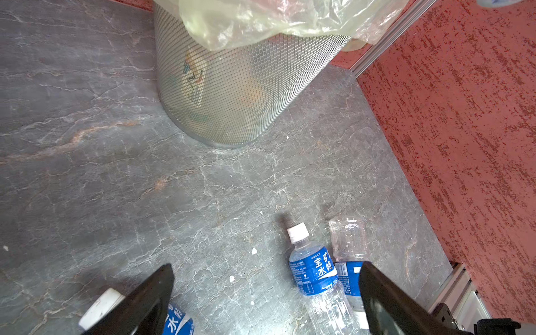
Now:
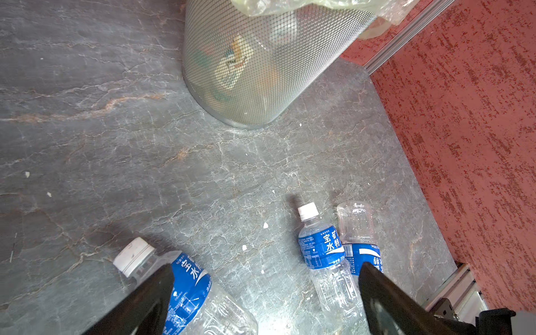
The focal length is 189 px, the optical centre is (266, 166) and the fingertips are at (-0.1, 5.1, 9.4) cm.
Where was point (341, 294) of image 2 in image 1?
[334, 319]
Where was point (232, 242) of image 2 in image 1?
[219, 274]
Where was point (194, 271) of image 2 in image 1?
[173, 322]
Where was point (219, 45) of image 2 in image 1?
[191, 70]
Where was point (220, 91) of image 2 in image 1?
[197, 113]
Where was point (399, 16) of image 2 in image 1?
[376, 36]
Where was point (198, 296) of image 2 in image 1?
out of view
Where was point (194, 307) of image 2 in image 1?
out of view
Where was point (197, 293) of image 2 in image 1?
out of view
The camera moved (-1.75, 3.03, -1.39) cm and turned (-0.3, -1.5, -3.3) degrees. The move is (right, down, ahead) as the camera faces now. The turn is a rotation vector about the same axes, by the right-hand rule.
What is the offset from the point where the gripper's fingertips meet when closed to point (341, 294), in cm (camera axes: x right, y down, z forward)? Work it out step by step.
Same point in image 1: (334, 319)
Lens distortion: small
With the camera's turn undone = (334, 319) rotated by (0.3, 1.5, 3.3) degrees = (330, 323)
Disparity in y = 323 - 294 = 29 px
Pixels from centre = 323 - 166 = 157 px
Depth = (focal length * move down - pixels from centre * move ahead) / disparity = (189 * 3.03 - 157 * (-1.39)) / 29 = (572.67 - (-218.23)) / 29 = 790.9 / 29 = 27.3 cm
Right of the camera ≈ 10.9 cm
Down from the camera ≈ 17.4 cm
From the fingertips = (right, down, depth) - fingertips = (10.9, 17.4, 27.3) - (-0.1, 5.1, 9.4) = (11.0, 12.3, 17.9) cm
Between the fingers? no
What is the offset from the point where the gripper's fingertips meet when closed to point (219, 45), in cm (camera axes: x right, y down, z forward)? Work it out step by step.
Same point in image 1: (191, 70)
Lens distortion: small, but non-square pixels can throw off triangulation
Depth ≈ 23.7 cm
Right of the camera ≈ -5.8 cm
Down from the camera ≈ -14.2 cm
From the fingertips = (right, down, depth) - fingertips = (-5.8, -14.2, 23.7) - (-0.1, 5.1, 9.4) = (-5.7, -19.3, 14.3) cm
Between the fingers? no
